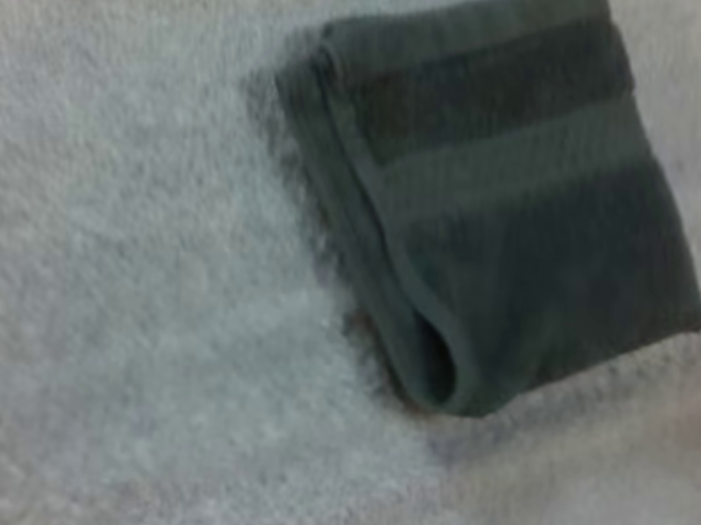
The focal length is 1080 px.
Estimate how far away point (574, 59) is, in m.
0.432
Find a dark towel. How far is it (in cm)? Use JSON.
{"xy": [490, 185], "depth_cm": 39.6}
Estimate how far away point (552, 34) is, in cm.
42.7
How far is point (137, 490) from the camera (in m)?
0.323
